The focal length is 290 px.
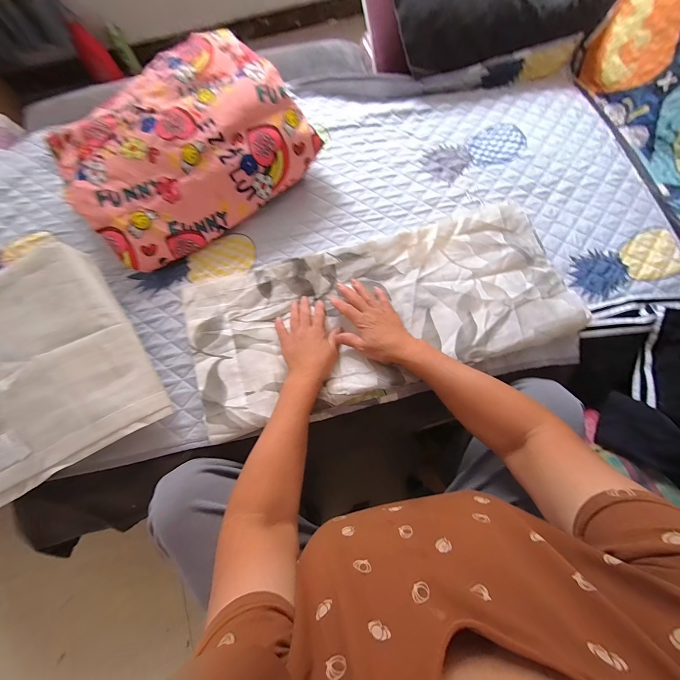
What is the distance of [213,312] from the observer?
0.552 m

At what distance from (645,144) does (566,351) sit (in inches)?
22.56

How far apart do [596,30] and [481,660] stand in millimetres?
1236

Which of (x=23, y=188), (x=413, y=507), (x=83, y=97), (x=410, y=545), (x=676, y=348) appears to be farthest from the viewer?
(x=83, y=97)

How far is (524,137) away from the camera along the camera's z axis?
679mm

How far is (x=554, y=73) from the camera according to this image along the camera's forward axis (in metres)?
0.766

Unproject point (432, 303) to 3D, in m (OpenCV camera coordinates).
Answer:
(0.173, -0.068, 0.541)

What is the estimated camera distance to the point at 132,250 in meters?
0.545

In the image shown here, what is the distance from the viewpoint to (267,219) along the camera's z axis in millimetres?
623

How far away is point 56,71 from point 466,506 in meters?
2.101

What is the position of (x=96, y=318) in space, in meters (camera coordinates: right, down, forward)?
(-0.383, -0.033, 0.453)

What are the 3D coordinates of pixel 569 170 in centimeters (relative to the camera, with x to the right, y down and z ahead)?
(51.3, -38.1, 64.6)

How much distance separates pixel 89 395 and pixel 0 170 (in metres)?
0.695

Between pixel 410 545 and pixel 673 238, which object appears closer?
pixel 410 545

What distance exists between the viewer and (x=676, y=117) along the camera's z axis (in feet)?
2.003

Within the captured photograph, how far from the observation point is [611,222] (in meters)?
0.595

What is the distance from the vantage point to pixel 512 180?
0.647m

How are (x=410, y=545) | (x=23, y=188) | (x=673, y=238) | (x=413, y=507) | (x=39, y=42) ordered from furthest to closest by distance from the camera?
(x=39, y=42) → (x=23, y=188) → (x=673, y=238) → (x=413, y=507) → (x=410, y=545)

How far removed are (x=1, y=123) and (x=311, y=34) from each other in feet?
4.964

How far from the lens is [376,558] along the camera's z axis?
276 mm

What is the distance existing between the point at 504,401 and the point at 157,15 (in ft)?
7.677

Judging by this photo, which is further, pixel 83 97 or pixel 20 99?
pixel 20 99
